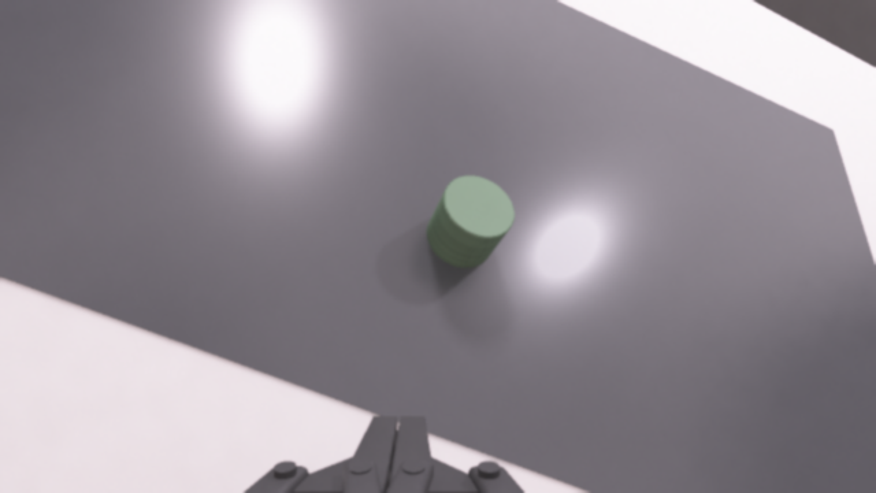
- Camera view: the point at 385,304 left or right of the gripper? Answer in a sentence.
- To bring the tool in line with the point at 385,304, nudge it left.
- Camera view: the point at 801,433 left or right of the gripper? Answer in a sentence.
- To bring the tool in line with the point at 801,433, nudge it right.
- Camera view: the cylinder at 470,221 left or right of the gripper? Answer in a sentence.
- To bring the tool in line with the cylinder at 470,221, nudge it right.
- Camera view: the point at 464,136 left or right of the gripper? Answer in a sentence.
- To bring the tool in line with the point at 464,136, nudge it right.
- What's the camera depth reading for the cylinder at 470,221? Answer in a sentence.
- Measured from the camera, the cylinder at 470,221 is 21.1 centimetres away.
- Looking down the gripper's axis, how far ahead of the tips is the point at 801,433? Answer in a sentence.
- The approach-axis offset between the TCP and the point at 801,433 is 9.7 centimetres.
